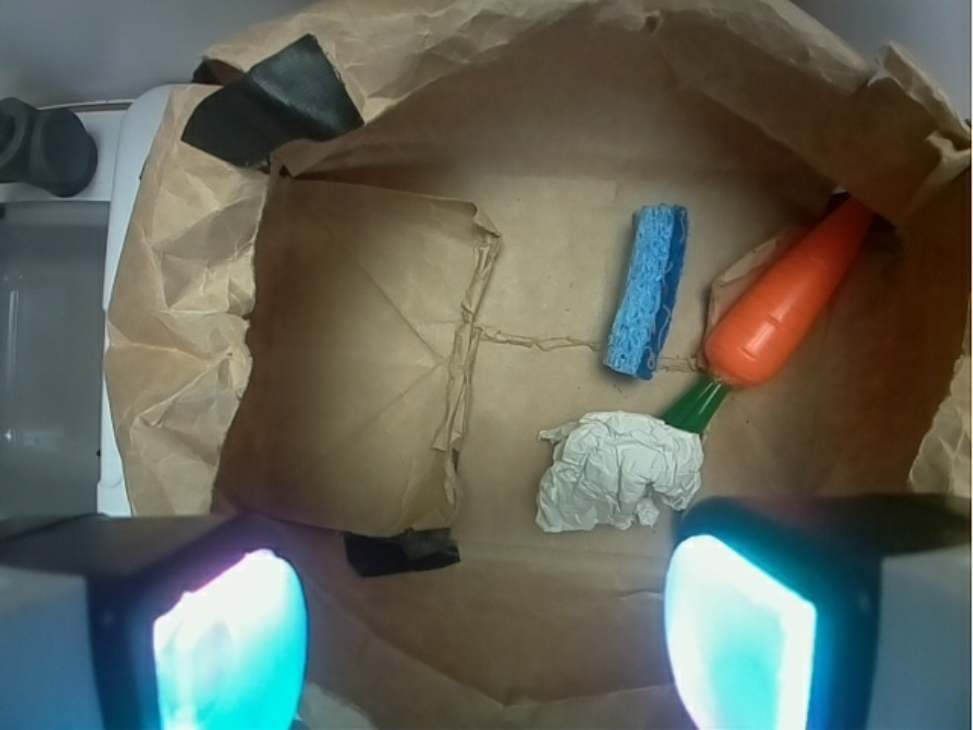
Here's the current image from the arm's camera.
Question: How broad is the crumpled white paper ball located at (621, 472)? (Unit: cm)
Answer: 5.7

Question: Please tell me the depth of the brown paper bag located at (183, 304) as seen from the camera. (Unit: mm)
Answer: 118

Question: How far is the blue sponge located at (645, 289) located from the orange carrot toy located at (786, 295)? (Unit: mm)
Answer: 55

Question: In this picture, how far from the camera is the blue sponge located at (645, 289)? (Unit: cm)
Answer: 19.1

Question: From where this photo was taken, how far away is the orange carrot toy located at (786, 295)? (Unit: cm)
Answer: 18.7

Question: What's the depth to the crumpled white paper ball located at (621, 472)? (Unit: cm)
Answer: 18.0

